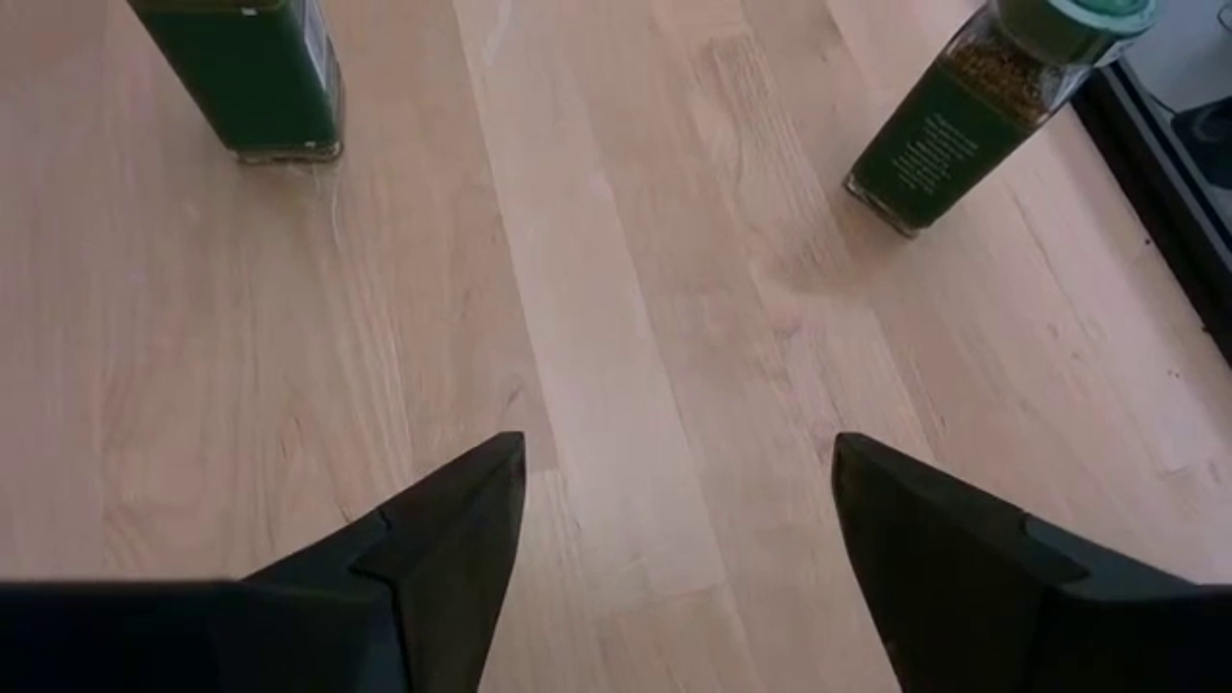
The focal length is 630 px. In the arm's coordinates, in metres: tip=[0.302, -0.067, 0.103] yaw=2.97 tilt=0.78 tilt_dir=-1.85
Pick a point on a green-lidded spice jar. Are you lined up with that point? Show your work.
Green-lidded spice jar: at (1025, 51)
Spot straight below the gripper: (615, 537)
Error right in the picture: about 0.117 m
Error up in the picture: about 0.136 m
Picture right, in the arm's axes = (cos(yaw), sin(yaw)) = (cos(2.97), sin(2.97)) = (-0.985, 0.171)
Picture up, in the arm's axes = (-sin(yaw), cos(yaw)) = (-0.171, -0.985)
Move = error right * picture right + error up * picture up = 0.117 * (-0.985, 0.171) + 0.136 * (-0.171, -0.985) = (-0.139, -0.114) m
Goal = tip + move = (0.302, -0.067) + (-0.139, -0.114) = (0.163, -0.181) m
Distance to move = sqrt((-0.139)^2 + (-0.114)^2) = 0.180 m
Lined up (within 0.02 m)? 0.180 >= 0.02, so no
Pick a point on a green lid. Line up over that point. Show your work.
Green lid: at (1075, 31)
Spot straight below the gripper: (615, 537)
Error right in the picture: about 0.122 m
Error up in the picture: about 0.130 m
Picture right, in the arm's axes = (cos(yaw), sin(yaw)) = (cos(2.97), sin(2.97)) = (-0.985, 0.171)
Picture up, in the arm's axes = (-sin(yaw), cos(yaw)) = (-0.171, -0.985)
Move = error right * picture right + error up * picture up = 0.122 * (-0.985, 0.171) + 0.130 * (-0.171, -0.985) = (-0.142, -0.107) m
Goal = tip + move = (0.302, -0.067) + (-0.142, -0.107) = (0.160, -0.174) m
Distance to move = sqrt((-0.142)^2 + (-0.107)^2) = 0.178 m
Lined up before the move (within 0.02 m)? 0.178 >= 0.02, so no
